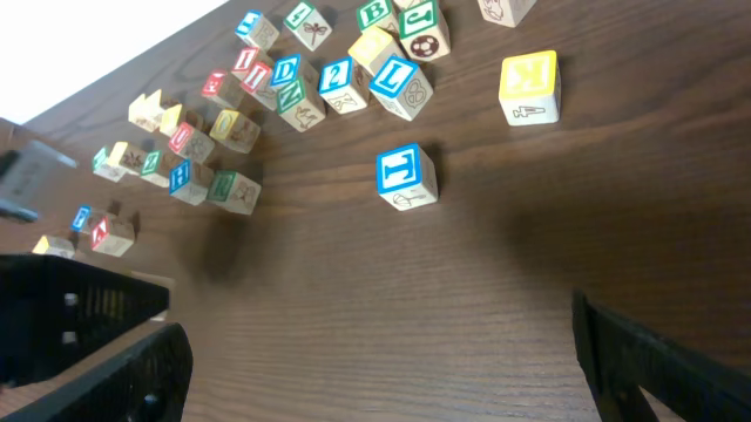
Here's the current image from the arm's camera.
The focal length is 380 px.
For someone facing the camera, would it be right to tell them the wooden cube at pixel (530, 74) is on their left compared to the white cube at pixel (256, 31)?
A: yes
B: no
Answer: A
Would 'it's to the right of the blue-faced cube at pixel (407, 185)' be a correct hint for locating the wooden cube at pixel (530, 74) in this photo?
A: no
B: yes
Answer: B
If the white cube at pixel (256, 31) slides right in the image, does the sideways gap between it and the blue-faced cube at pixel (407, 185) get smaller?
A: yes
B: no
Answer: A
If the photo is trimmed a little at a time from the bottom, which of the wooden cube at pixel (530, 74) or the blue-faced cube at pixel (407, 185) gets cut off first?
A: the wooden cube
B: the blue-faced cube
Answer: B
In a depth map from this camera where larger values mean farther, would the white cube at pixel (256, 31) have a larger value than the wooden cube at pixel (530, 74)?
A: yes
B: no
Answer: A
